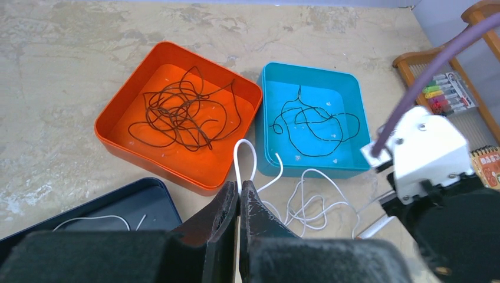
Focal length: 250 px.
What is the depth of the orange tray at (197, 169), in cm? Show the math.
Real size ≈ 18.5 cm
Edges: (120, 88), (235, 141)
Size in pixels = √((235 - 120)² + (141 - 88)²) = 127 px
Depth = focal length × real size / size in pixels = 250 × 18.5 / 127 = 36.4 cm
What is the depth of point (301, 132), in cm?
45.9
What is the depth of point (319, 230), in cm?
40.4
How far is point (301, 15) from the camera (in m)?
0.576
